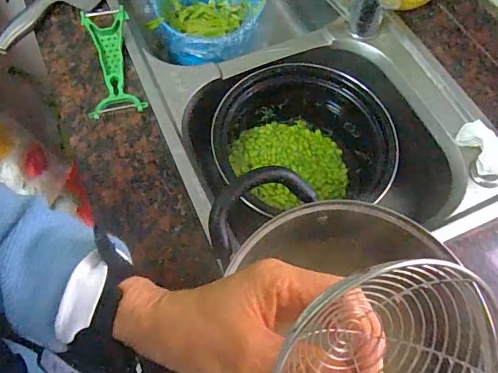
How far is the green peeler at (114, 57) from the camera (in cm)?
59.2
